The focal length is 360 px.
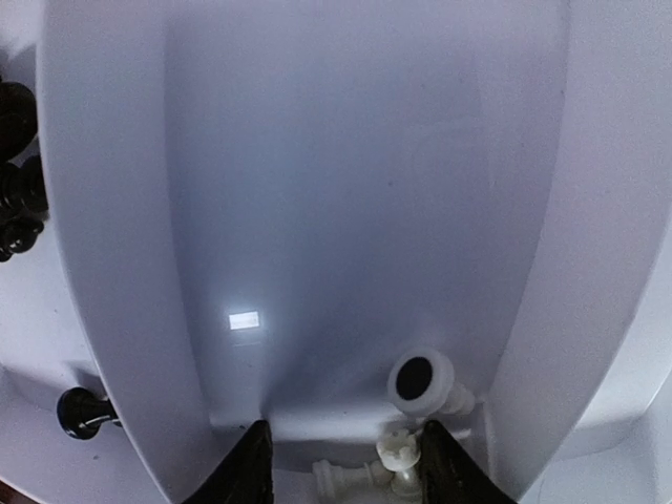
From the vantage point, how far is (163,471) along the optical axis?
0.063 meters

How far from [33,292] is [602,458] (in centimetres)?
21.1

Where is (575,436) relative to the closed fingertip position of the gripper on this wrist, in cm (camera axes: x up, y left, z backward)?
(-1.0, -8.0, -0.1)

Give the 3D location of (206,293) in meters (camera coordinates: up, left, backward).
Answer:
(-0.010, 0.030, -0.074)

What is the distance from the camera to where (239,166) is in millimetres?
63

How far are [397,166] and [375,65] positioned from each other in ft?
0.060

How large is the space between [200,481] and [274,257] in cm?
7.0

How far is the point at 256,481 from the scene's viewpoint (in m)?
0.073

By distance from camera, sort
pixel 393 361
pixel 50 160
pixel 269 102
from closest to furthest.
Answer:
1. pixel 50 160
2. pixel 269 102
3. pixel 393 361

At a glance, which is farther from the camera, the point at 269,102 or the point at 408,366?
the point at 408,366

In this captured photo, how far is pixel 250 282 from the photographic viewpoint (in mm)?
73

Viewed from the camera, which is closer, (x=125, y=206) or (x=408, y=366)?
(x=125, y=206)

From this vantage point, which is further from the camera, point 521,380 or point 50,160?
point 521,380

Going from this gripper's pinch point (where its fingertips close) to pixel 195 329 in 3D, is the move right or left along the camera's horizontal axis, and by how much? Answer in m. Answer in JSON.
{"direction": "left", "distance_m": 0.036}

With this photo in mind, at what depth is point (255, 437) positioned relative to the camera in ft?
0.264

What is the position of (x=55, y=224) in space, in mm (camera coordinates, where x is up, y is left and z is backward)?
(3, 37, -36)

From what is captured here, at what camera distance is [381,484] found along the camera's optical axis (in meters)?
0.094

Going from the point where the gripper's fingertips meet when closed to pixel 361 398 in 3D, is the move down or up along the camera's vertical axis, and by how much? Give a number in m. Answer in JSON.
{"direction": "up", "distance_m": 0.017}

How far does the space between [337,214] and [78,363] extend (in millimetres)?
96

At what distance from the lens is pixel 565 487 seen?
9.3 centimetres

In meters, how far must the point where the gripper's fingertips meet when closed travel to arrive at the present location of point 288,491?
0.029

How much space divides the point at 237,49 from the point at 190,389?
7.7 cm

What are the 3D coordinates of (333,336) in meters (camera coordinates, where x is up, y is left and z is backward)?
(-0.019, 0.002, -0.077)

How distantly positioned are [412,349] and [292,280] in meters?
0.031

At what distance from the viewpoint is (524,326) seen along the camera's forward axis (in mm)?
71

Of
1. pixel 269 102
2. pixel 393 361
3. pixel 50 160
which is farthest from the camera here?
pixel 393 361

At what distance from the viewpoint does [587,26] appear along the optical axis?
4.6cm
